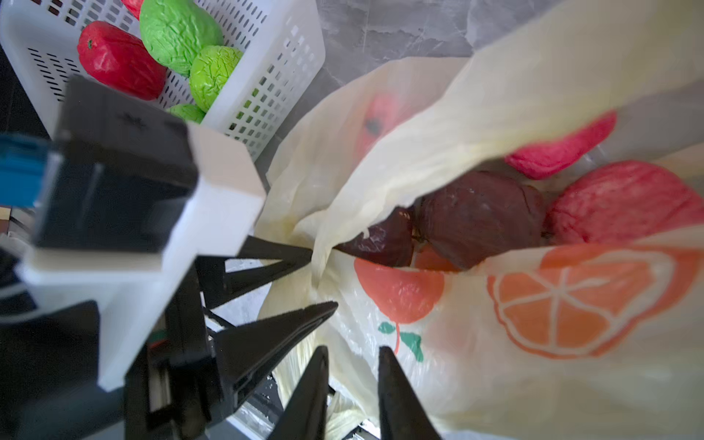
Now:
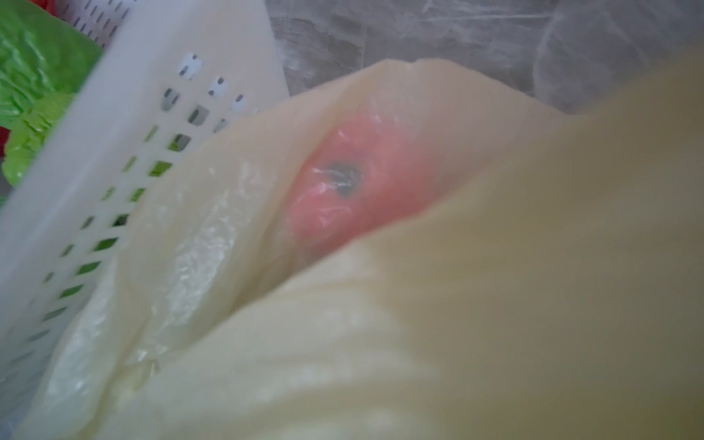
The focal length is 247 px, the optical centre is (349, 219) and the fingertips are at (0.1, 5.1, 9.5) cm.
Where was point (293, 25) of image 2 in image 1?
[326, 1]
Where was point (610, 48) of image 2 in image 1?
out of view
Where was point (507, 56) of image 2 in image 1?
[452, 9]
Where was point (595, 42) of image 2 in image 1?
out of view
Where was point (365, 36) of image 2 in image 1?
[369, 4]
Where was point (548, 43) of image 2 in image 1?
out of view
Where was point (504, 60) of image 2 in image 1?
[451, 12]
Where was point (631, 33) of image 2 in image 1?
out of view
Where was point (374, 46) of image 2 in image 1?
[374, 10]
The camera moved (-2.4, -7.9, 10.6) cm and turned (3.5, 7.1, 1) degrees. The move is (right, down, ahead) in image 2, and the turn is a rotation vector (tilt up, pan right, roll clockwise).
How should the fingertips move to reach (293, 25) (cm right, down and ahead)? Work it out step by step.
In image 1: (326, 1)
Lens distortion: small
Without the rotation = (326, 1) rotated by (-3.5, -7.1, -1) degrees = (293, 23)
Shift in y = 23 - 25 = -2 px, too small to triangulate
Depth by eye: about 15.8 cm
Right of the camera: about -3.6 cm
Down from the camera: about -11.6 cm
From the fingertips = (right, down, depth) - fingertips = (-3.6, -11.6, 15.8) - (0.1, 5.1, 9.5) = (-3.7, -16.7, 6.3) cm
Would the fingertips close on that exact spot? no
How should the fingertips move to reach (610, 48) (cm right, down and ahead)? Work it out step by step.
In image 1: out of view, so can't triangulate
Depth by eye: about 12.1 cm
Right of the camera: about 12.8 cm
Down from the camera: about -7.9 cm
From the fingertips = (right, down, depth) - fingertips = (12.8, -7.9, 12.1) - (0.1, 5.1, 9.5) = (12.7, -13.0, 2.6) cm
Would the fingertips close on that exact spot? no
